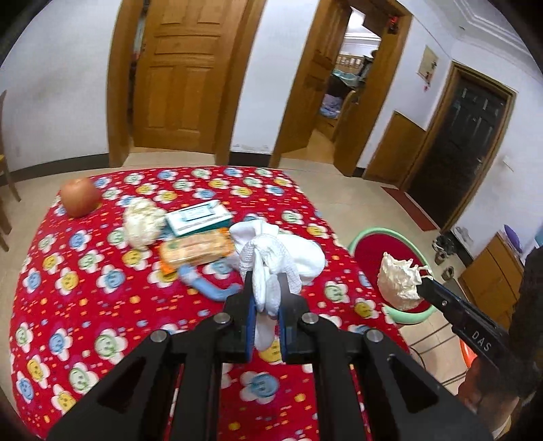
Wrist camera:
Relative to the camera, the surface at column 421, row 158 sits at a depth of 6.7 ft.
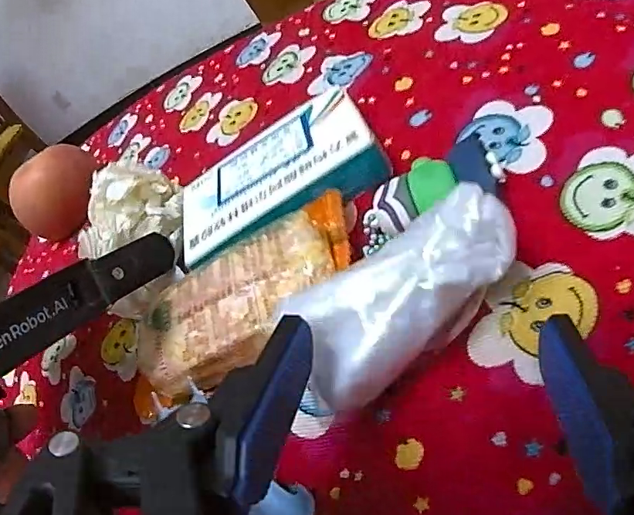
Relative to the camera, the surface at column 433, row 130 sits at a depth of 0.6 ft.
